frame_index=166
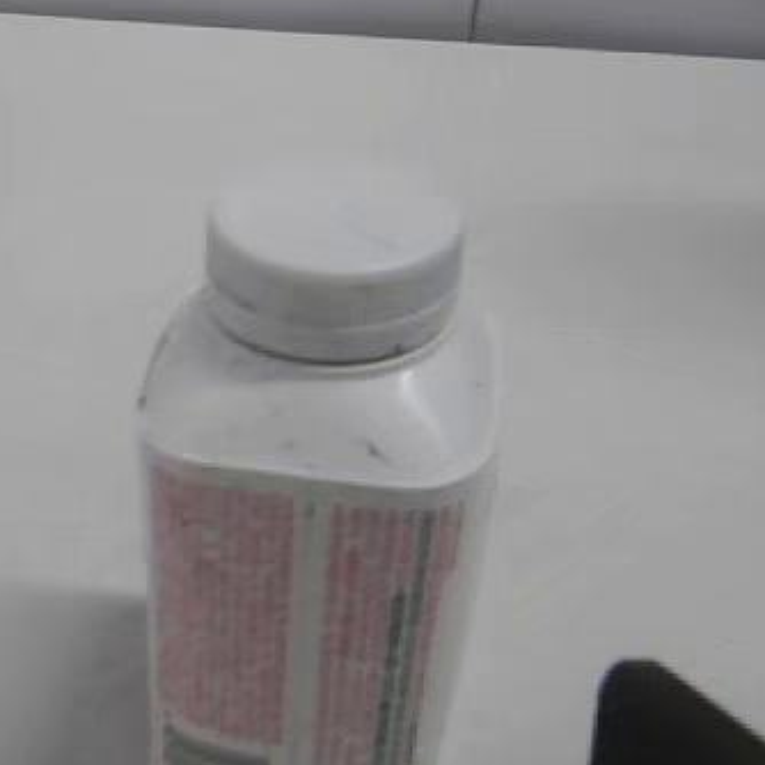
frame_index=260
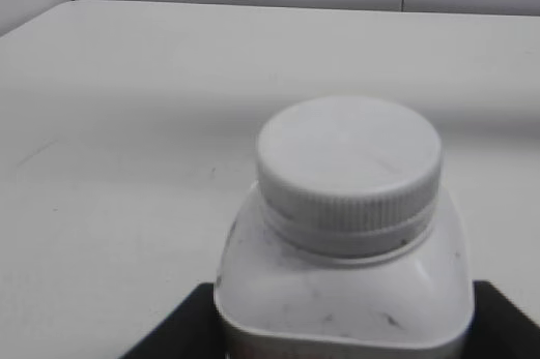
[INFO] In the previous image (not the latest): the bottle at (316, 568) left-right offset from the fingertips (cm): right by 1.2
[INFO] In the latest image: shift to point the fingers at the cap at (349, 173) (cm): right by 0.1 and up by 3.9
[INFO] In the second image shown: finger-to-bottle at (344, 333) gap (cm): 2.4
